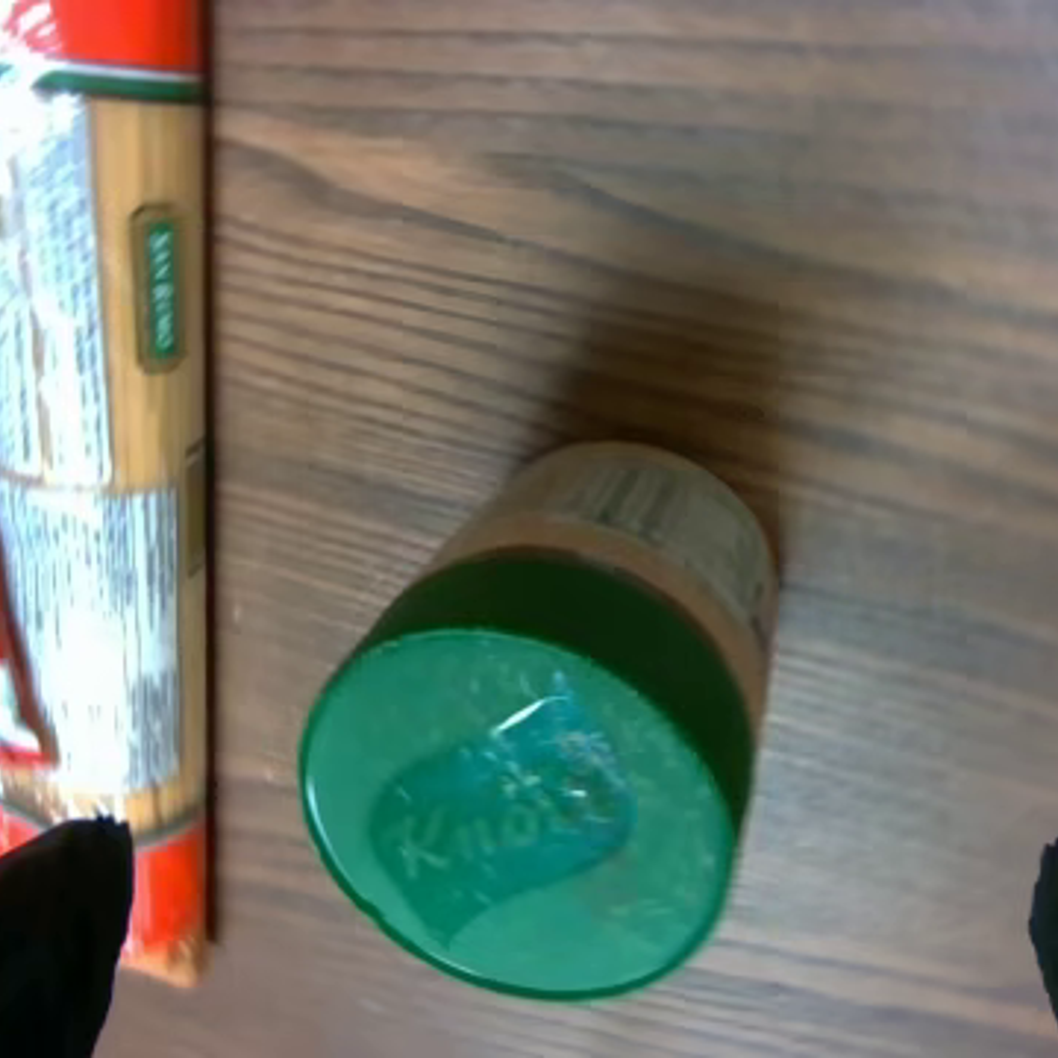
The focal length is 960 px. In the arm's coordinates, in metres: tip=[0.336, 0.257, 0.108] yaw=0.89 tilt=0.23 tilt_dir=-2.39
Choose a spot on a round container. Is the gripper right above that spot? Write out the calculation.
Round container: at (527, 765)
Going straight down, the gripper lands at: (639, 701)
Gap right in the image ≈ -0.015 m
Gap up in the image ≈ -0.011 m
Image right, in the arm's axes = (cos(yaw), sin(yaw)) = (cos(0.89), sin(0.89)) = (0.629, 0.777)
Image up, in the arm's axes = (-sin(yaw), cos(yaw)) = (-0.777, 0.629)
Move = gap right × image right + gap up × image up = -0.015 × (0.629, 0.777) + (-0.011) × (-0.777, 0.629) = (-0.001, -0.019) m
New position = tip + move = (0.336, 0.257) + (-0.001, -0.019) = (0.335, 0.238) m
Length of the move = √((-0.001)² + (-0.019)²) = 0.019 m
Lined up (within 0.02 m)? 0.019 < 0.02, so yes
